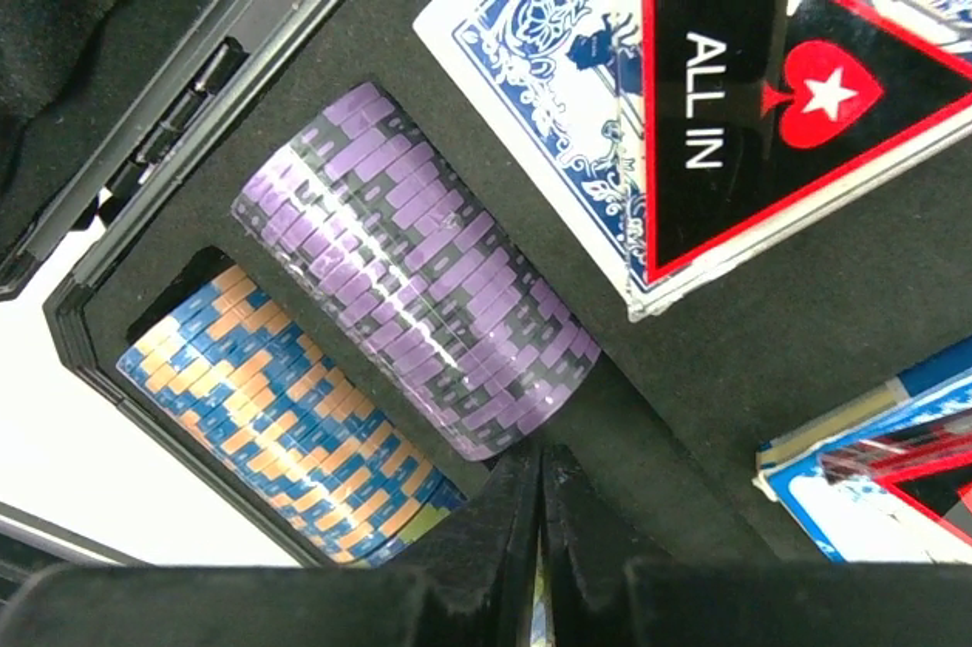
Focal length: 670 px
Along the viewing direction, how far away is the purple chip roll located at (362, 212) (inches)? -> approx. 4.6 in
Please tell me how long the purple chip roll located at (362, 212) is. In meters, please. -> approx. 0.067 m
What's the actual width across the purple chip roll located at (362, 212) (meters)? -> approx. 0.035 m
